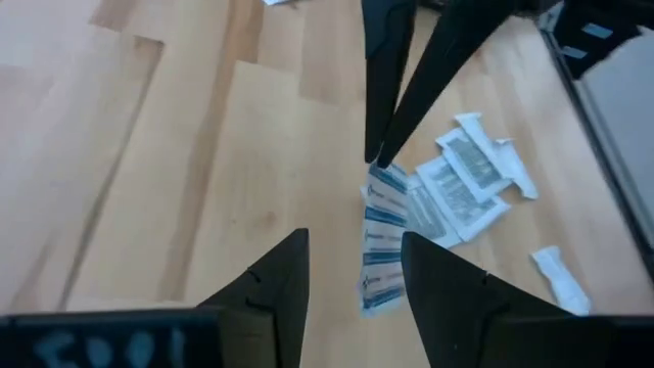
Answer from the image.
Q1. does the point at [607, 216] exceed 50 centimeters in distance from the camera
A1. no

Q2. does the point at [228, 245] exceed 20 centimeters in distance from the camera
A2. no

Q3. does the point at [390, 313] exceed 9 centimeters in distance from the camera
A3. yes

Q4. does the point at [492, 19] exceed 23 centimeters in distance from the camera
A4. no

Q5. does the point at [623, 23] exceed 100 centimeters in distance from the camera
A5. no

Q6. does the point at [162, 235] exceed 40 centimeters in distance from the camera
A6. no

